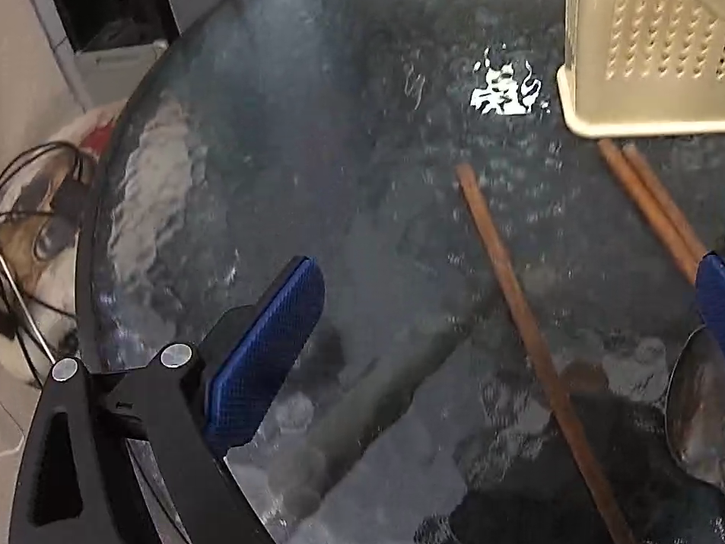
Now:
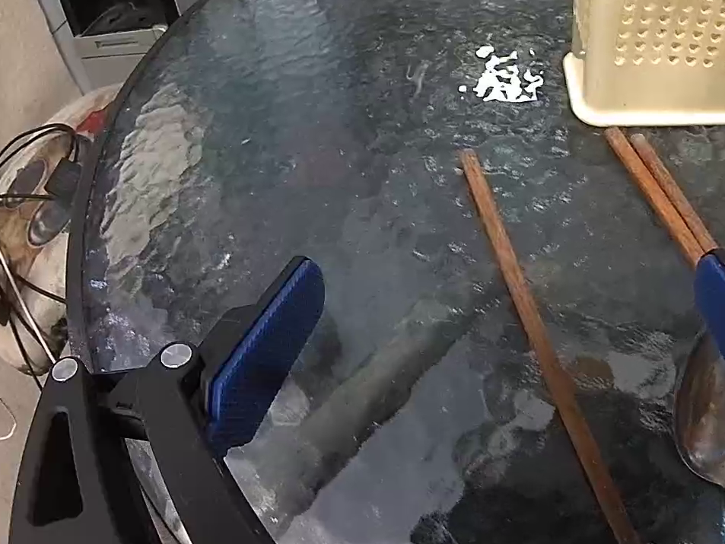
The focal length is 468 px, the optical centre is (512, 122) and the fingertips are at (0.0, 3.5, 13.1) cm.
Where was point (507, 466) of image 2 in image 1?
[506, 468]
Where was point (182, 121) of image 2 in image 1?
[185, 139]
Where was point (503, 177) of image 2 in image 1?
[498, 189]
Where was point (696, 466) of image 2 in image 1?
[688, 466]
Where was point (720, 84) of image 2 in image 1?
[709, 93]
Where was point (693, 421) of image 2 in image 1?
[683, 422]
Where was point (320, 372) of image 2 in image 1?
[326, 381]
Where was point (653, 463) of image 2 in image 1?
[647, 464]
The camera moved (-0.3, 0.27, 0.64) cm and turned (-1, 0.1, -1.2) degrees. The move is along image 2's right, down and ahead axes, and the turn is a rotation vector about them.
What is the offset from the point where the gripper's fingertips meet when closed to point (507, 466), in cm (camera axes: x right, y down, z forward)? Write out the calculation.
Same point in image 1: (506, 468)
Lens distortion: too large to triangulate
Depth by eye ~ 11.6 cm
Right of the camera ~ -0.2 cm
Down from the camera ~ 10.6 cm
From the fingertips = (right, down, depth) - fingertips = (-0.2, 10.6, 11.6) - (0.0, 3.5, 13.1) = (-0.2, 7.1, -1.5) cm
Between the fingers? no
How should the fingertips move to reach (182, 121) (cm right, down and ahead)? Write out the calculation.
Same point in image 1: (185, 139)
Lens distortion: too large to triangulate
Depth by eye ~ 23.1 cm
Right of the camera ~ -19.9 cm
Down from the camera ~ -0.1 cm
From the fingertips = (right, down, depth) - fingertips = (-19.9, -0.1, 23.1) - (0.0, 3.5, 13.1) = (-19.9, -3.6, 10.0) cm
Between the fingers? no
